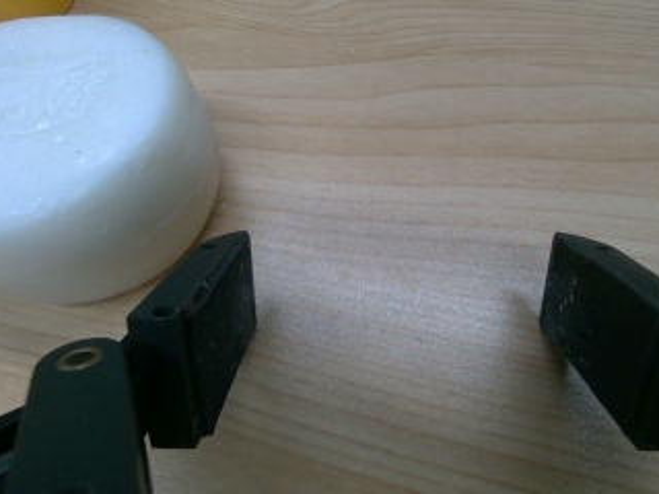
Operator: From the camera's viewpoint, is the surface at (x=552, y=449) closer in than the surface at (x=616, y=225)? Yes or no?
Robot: yes
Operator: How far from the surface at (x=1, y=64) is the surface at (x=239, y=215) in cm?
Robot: 5.9
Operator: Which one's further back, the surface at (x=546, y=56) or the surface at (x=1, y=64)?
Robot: surface at (x=546, y=56)
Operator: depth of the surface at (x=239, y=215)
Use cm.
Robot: 12.2
